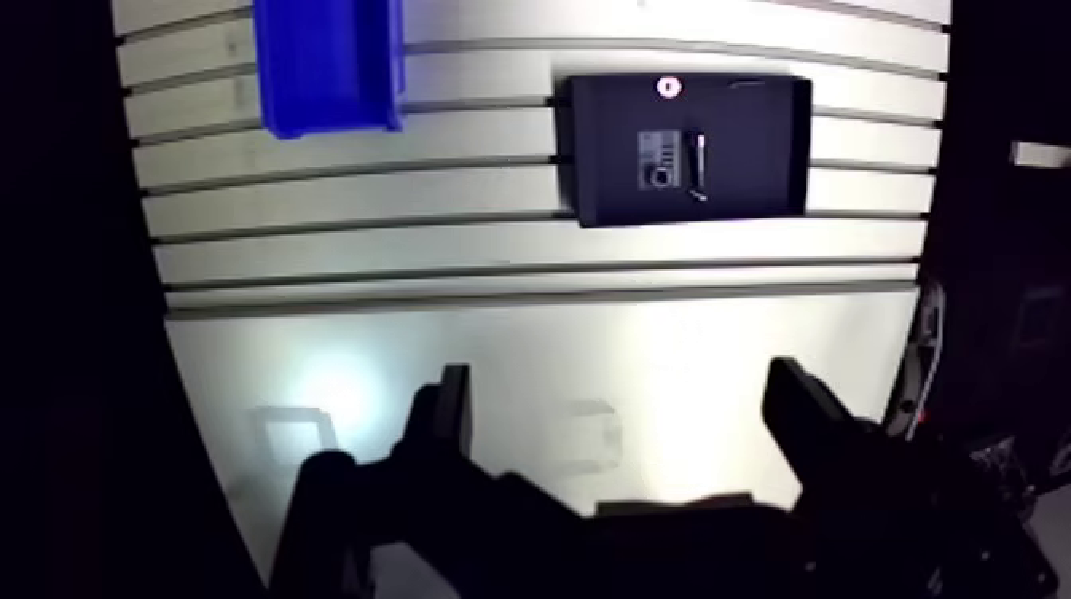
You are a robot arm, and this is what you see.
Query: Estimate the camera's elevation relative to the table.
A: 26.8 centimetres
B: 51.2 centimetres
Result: B
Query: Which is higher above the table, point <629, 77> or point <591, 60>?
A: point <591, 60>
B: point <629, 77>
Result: B
